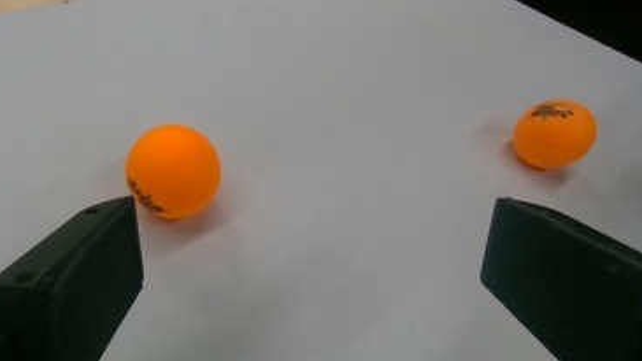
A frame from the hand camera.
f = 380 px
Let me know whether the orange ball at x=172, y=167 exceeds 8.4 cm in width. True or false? false
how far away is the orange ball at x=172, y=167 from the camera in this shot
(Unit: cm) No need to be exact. 15 cm
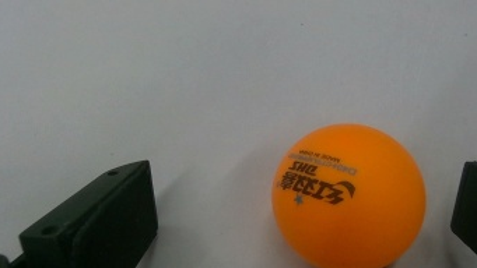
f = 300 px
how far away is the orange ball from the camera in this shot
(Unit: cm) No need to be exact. 7 cm
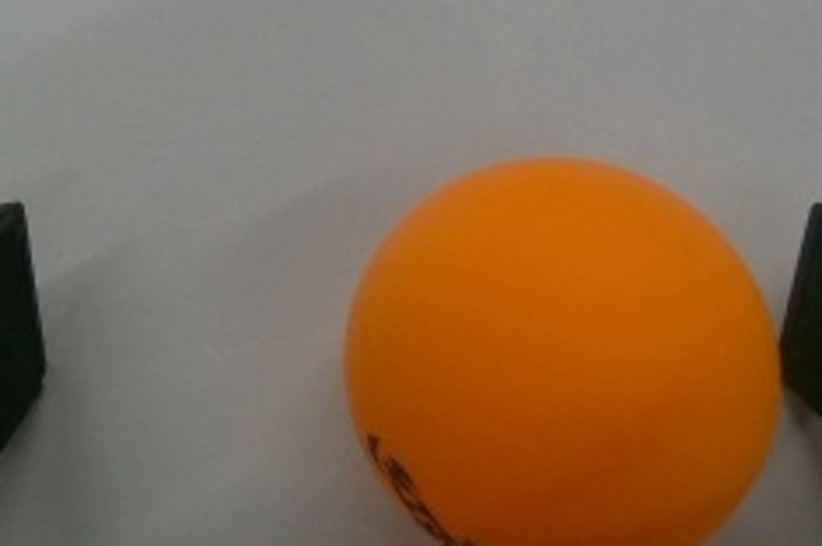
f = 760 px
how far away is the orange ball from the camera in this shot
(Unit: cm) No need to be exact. 6 cm
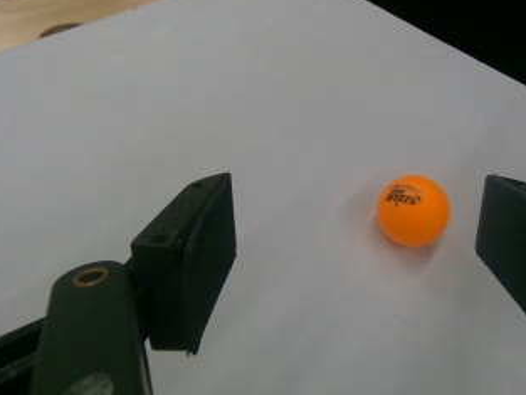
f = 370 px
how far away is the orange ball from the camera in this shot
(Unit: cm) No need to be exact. 19 cm
